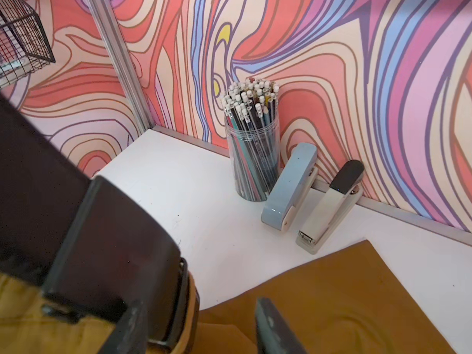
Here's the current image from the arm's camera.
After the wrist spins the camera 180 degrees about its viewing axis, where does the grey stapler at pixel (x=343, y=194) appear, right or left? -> left
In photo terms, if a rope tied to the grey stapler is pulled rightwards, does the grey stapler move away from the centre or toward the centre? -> away from the centre
